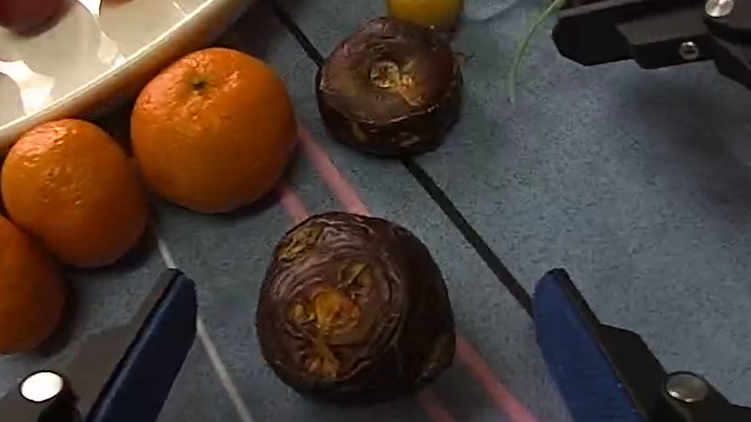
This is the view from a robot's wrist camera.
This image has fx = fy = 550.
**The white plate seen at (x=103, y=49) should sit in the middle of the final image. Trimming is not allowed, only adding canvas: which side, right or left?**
left

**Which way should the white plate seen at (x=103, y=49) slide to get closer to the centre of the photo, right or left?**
right

